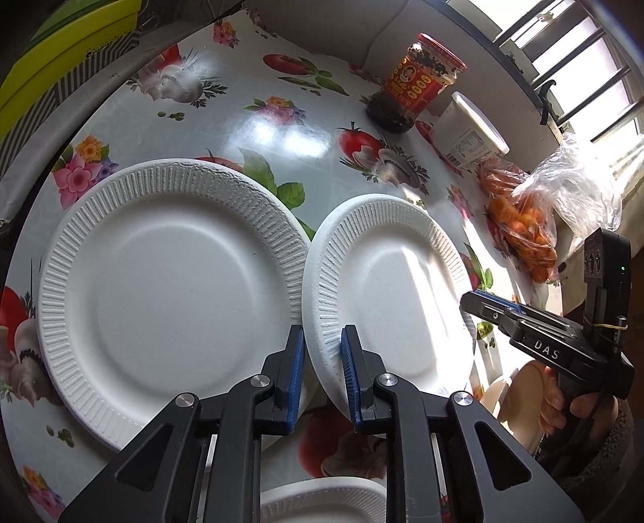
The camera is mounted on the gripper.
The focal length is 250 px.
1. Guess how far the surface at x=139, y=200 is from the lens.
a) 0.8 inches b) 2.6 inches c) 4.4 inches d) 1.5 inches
c
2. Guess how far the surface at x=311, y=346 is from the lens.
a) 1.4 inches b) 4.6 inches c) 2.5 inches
b
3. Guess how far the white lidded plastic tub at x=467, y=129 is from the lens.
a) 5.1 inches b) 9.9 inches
b
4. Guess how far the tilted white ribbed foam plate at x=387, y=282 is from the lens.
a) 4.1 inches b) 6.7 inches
b
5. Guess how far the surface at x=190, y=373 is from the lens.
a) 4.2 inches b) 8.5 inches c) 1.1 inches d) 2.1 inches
a
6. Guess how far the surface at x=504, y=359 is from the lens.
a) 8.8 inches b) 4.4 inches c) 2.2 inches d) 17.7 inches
a
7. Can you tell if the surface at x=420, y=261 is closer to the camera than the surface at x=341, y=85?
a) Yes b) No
a
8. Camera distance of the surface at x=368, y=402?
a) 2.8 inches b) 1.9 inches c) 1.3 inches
a
